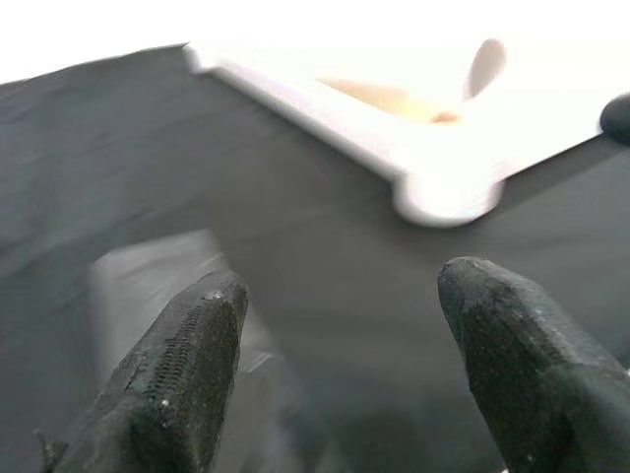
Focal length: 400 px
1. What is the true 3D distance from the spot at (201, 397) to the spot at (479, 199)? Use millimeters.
215
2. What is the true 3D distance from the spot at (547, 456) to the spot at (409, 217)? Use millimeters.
197
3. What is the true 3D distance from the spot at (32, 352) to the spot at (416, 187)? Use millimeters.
226
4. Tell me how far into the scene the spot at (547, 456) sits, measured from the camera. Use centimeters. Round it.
6
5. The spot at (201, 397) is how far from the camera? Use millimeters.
68
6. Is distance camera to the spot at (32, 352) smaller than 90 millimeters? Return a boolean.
False
